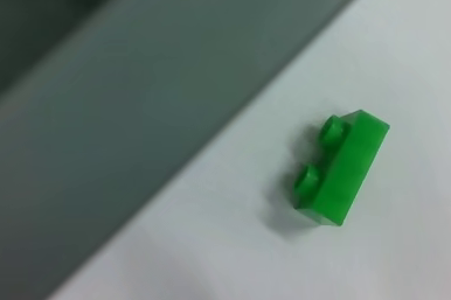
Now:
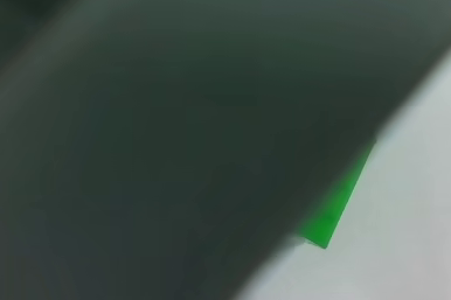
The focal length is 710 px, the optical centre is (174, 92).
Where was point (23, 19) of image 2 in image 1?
[77, 15]
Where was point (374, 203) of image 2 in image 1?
[383, 191]
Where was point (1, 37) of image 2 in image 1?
[58, 31]
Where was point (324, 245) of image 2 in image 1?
[338, 222]
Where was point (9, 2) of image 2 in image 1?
[66, 1]
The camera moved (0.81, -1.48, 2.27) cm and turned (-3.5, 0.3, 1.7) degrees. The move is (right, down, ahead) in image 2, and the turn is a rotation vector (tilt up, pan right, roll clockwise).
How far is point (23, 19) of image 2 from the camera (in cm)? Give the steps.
Match in image 1: (77, 15)
Lens distortion: small
Corrected for the turn = (77, 15) rotated by (3.5, -0.3, -1.7) degrees = (69, -26)
Parallax in x = 69 - 23 = 46 px
Pixels from centre = 69 - 174 = -105 px
Depth = (focal length * move right - pixels from centre * move ahead) / parallax = (710 * 0.81 - (-105) * 2.27) / 46 = (575.1 - (-238.35)) / 46 = 813.45 / 46 = 17.7 cm
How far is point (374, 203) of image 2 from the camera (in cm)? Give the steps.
Match in image 1: (383, 191)
Lens distortion: small
Corrected for the turn = (383, 191) rotated by (3.5, -0.3, -1.7) degrees = (380, 141)
Parallax in y = 141 - 203 = -62 px
Pixels from centre = 141 - 92 = 49 px
Depth = (focal length * move down - pixels from centre * move ahead) / parallax = (710 * (-1.48) - 49 * 2.27) / (-62) = (-1050.8 - 111.23) / (-62) = -1162.03 / (-62) = 18.7 cm
